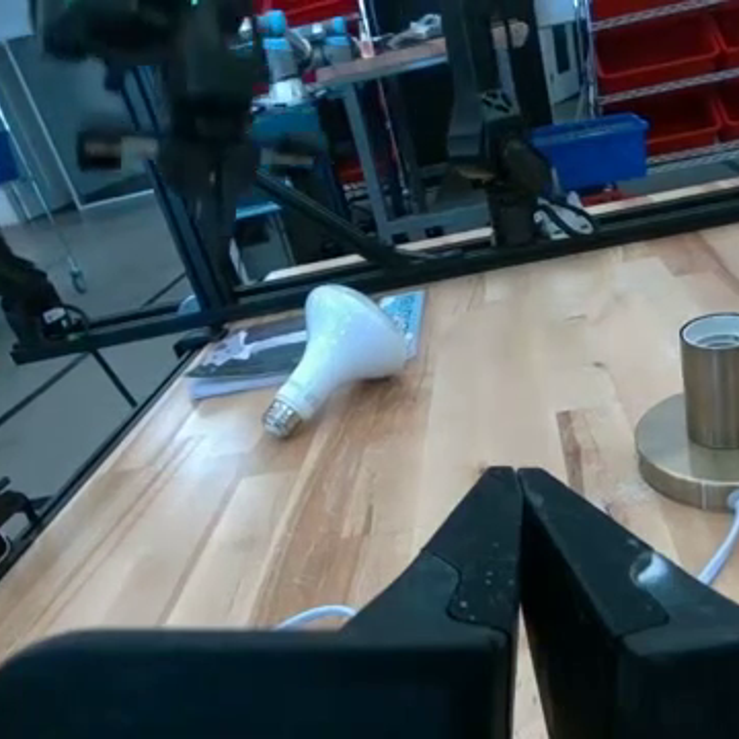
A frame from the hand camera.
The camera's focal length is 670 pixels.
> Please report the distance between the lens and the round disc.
about 12.8 inches
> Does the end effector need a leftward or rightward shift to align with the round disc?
right
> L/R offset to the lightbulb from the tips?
left 3.3 inches
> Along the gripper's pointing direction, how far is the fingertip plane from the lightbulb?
about 14.6 inches
